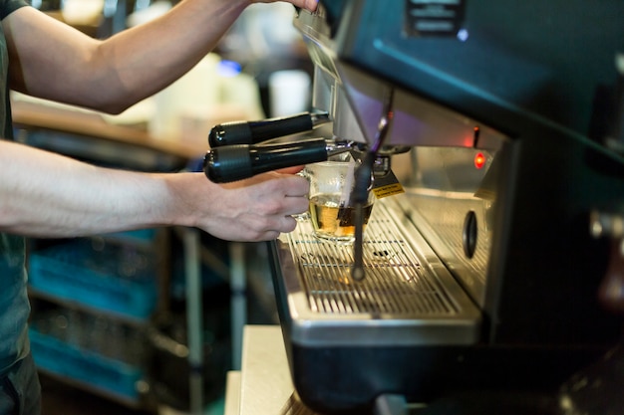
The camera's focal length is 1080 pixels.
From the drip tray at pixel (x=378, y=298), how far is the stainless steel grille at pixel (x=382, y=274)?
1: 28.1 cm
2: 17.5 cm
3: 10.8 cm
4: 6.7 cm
4
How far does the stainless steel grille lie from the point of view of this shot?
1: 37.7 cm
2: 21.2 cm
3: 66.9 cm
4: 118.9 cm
4
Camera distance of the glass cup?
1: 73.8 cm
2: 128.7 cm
2
